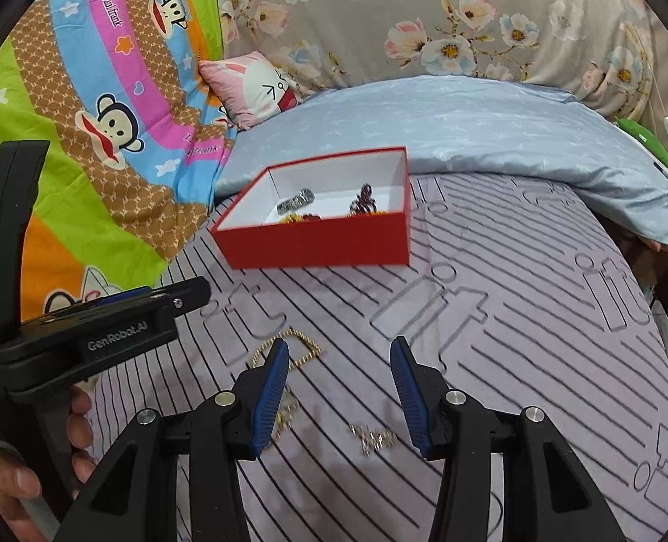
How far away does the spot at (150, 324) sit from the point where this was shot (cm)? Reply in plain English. That's 9.2 cm.
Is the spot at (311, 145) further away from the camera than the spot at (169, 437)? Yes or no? yes
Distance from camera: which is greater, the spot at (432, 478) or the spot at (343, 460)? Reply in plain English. The more distant is the spot at (343, 460).
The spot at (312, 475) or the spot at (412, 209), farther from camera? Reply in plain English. The spot at (412, 209) is the more distant one.
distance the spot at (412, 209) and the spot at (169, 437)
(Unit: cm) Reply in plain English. About 35.2 cm apart.
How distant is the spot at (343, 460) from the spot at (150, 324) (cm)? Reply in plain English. It's about 15.5 cm.
